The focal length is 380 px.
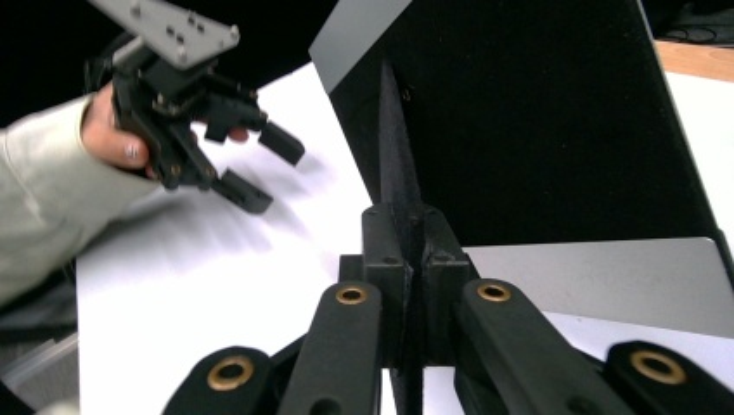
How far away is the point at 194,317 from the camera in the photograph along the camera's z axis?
0.866ft

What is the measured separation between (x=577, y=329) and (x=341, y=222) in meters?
0.173

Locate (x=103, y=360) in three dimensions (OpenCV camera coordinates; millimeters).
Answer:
(-180, 105, 256)

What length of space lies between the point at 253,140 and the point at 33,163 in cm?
19.6

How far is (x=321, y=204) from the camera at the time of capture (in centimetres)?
31.8

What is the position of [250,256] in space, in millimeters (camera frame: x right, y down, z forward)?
(-90, 38, 294)

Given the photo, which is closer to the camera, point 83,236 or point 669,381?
point 669,381

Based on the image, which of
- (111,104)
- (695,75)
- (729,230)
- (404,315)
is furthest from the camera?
(695,75)

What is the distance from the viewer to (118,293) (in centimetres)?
30.0

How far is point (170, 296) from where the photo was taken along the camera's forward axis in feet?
0.929

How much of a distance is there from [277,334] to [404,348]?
6.99 inches

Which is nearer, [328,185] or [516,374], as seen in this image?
[516,374]

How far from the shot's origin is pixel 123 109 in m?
0.251

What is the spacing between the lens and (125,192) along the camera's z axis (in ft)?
1.013

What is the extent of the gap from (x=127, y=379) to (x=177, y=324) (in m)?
0.043

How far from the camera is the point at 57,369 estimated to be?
1039 millimetres

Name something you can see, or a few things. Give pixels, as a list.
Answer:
- grey strip [605, 280]

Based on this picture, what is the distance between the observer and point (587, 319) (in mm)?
196
